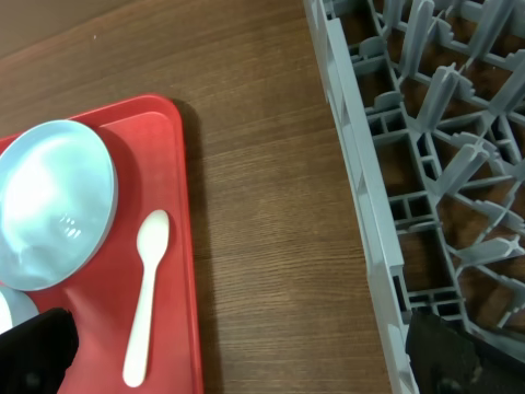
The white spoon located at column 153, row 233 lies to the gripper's left.
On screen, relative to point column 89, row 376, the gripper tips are higher.
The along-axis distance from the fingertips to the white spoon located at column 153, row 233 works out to 0.217 metres.
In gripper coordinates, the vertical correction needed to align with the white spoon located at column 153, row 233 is 0.100 metres down.
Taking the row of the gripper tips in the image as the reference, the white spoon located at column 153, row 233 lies above it.
